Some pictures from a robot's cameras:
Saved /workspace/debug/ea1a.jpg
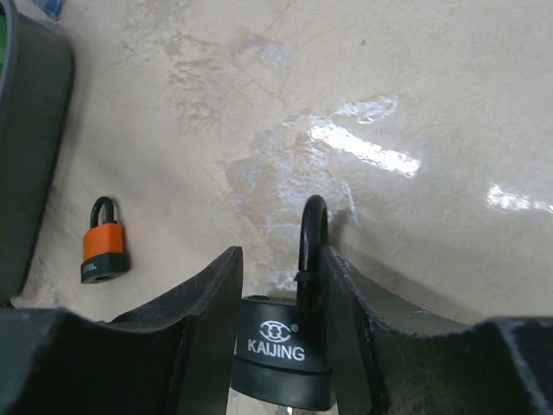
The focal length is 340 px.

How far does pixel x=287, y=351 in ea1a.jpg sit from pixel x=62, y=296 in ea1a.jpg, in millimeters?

Roughly 289 millimetres.

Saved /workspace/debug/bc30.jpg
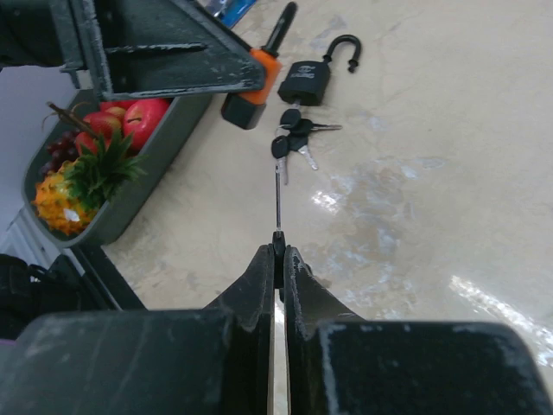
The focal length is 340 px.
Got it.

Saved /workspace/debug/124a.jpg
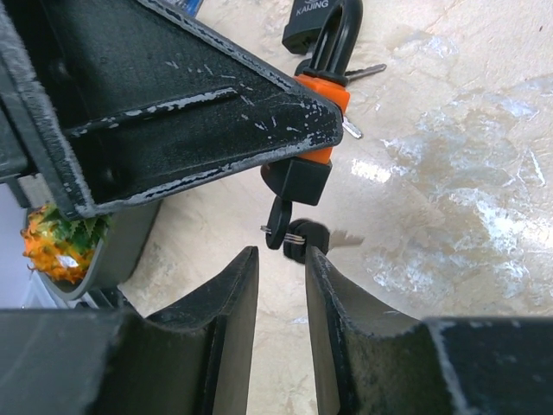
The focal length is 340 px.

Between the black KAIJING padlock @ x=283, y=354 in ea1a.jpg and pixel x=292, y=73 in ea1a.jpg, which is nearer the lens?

The closer one is the black KAIJING padlock @ x=283, y=354 in ea1a.jpg.

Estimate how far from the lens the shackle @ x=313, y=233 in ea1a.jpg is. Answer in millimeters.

That's 145 millimetres.

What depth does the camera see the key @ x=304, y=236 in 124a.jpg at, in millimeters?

I'd say 165 millimetres.

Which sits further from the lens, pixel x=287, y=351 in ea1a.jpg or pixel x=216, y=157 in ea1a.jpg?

My answer is pixel x=216, y=157 in ea1a.jpg.

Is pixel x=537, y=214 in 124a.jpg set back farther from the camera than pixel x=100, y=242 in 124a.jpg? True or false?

false

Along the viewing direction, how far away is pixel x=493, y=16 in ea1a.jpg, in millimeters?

Somewhere near 146 millimetres.

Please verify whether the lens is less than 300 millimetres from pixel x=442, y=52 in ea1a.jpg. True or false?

true

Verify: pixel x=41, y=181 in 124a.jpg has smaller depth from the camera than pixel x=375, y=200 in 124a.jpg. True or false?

true

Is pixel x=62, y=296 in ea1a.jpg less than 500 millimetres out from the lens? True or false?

true

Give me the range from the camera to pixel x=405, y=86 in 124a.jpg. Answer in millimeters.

That's 250 millimetres.

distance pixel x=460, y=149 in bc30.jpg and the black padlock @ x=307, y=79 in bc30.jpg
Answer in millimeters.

~191 millimetres

